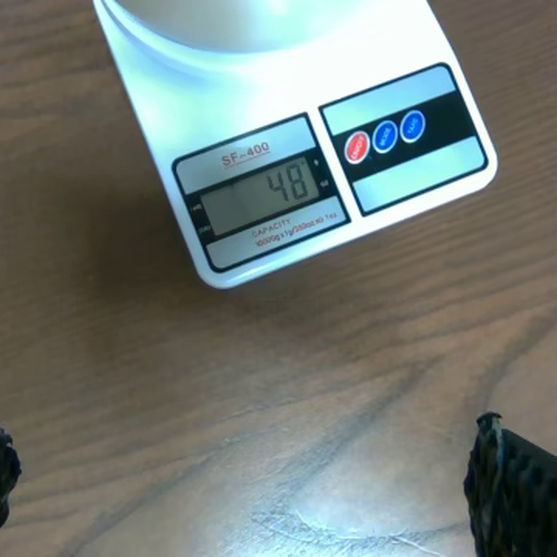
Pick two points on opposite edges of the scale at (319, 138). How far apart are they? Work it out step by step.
Real size: about 15.2 cm
Opposite edges: (151, 149), (443, 34)
Size in pixels = sqrt((443 - 151)^2 + (149 - 34)^2) = 314 px
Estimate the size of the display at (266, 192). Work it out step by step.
Real size: about 5.0 cm
Opposite edges: (208, 215), (311, 176)
Size in pixels = sqrt((311 - 208)^2 + (215 - 176)^2) = 110 px
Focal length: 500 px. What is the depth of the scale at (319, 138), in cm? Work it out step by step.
Distance from the camera = focal length * real size / size in pixels = 500 * 15.2 / 314 = 24.2 cm
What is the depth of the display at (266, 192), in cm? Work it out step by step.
Distance from the camera = focal length * real size / size in pixels = 500 * 5.0 / 110 = 22.7 cm
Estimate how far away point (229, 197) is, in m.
0.225
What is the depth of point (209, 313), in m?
0.231
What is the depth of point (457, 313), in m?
0.238
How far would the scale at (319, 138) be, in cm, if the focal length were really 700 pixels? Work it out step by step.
Distance from the camera = focal length * real size / size in pixels = 700 * 15.2 / 314 = 33.9 cm
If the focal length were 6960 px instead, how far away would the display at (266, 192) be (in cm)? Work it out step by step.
Distance from the camera = focal length * real size / size in pixels = 6960 * 5.0 / 110 = 316.4 cm
